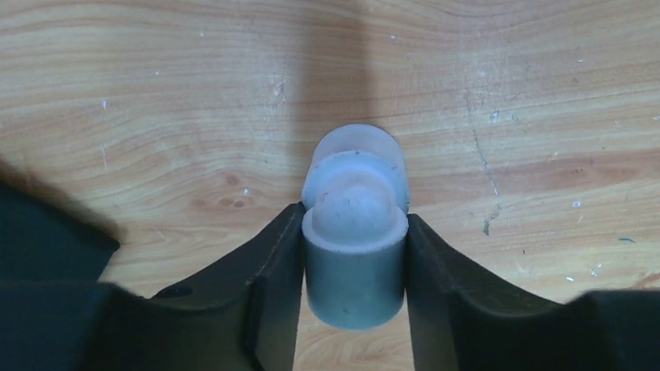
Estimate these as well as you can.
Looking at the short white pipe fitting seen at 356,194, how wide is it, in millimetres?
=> 32 mm
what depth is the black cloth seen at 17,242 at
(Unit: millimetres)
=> 164 mm
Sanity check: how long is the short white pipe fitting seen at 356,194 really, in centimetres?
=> 7.2 cm
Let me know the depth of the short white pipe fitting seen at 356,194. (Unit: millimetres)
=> 121 mm
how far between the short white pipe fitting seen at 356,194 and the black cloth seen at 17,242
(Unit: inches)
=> 5.7 in
